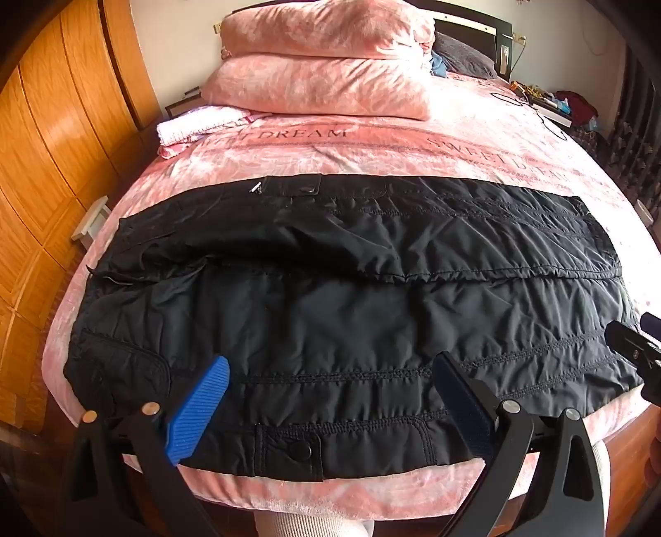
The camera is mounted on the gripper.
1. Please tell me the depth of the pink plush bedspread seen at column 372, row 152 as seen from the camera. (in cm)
42.4
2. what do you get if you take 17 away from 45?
Taking 17 away from 45 leaves 28.
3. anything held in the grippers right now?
no, nothing held
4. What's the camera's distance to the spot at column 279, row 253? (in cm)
25.9
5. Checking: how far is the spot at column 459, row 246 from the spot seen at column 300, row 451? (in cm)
26.3
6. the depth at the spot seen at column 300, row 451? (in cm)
17.6
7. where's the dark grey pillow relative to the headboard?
The dark grey pillow is next to the headboard, at the far end of the bed.
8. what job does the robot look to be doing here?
folding a garment
